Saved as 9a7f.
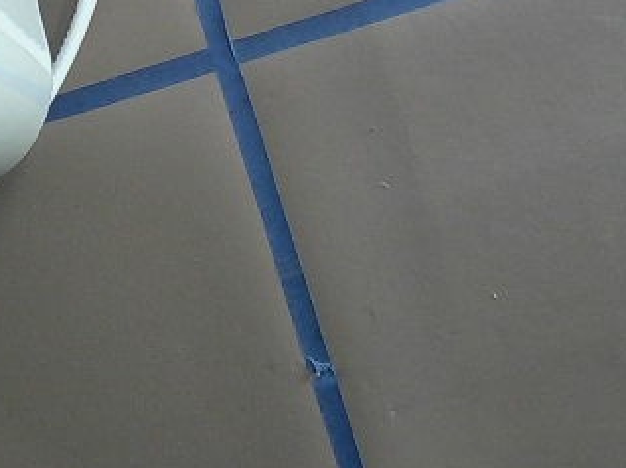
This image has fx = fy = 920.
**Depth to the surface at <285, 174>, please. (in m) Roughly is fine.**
0.37

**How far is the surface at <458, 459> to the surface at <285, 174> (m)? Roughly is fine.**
0.14

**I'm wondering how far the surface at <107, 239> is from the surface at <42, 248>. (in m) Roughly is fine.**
0.03

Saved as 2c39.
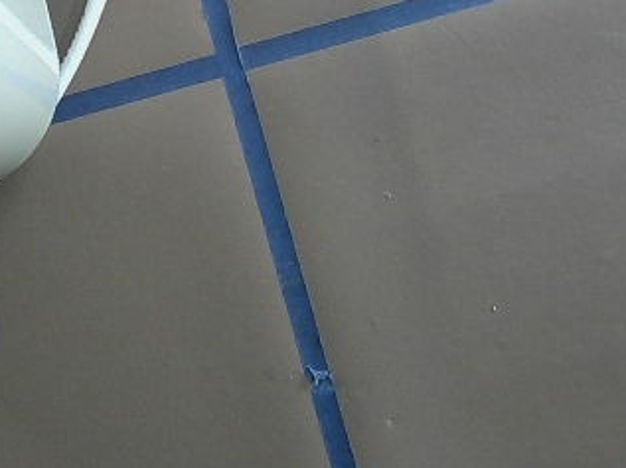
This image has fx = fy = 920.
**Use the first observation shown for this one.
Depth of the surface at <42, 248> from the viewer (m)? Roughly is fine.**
0.36

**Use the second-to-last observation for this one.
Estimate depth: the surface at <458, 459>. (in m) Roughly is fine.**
0.39

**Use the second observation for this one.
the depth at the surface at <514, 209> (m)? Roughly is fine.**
0.39

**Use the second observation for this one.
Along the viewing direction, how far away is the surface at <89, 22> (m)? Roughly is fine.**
0.35

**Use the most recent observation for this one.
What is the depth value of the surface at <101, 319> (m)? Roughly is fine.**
0.37

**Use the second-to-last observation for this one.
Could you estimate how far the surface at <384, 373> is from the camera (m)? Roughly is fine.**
0.39

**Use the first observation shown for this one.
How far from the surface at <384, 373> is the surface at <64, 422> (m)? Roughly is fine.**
0.13

